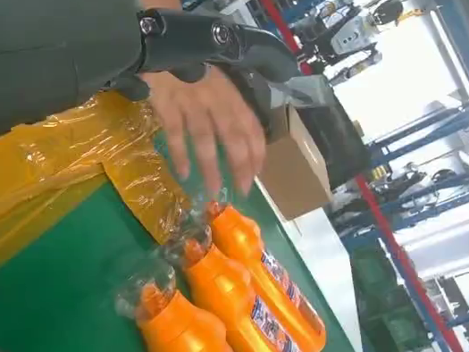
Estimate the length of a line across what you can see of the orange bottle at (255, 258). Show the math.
Real size ≈ 25.9 cm
Endpoints: (211, 204), (325, 343)
Size in the image = √((325 - 211)² + (343 - 204)²) = 180 px
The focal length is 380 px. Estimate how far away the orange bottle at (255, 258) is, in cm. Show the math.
Distance = focal length · real size / size in the image = 380 · 25.9 / 180 = 54.7 cm
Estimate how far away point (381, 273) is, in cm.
204.7
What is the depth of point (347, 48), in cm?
279.1
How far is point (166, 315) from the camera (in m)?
0.336
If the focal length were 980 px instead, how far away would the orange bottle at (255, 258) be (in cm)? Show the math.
Distance = focal length · real size / size in the image = 980 · 25.9 / 180 = 141.0 cm
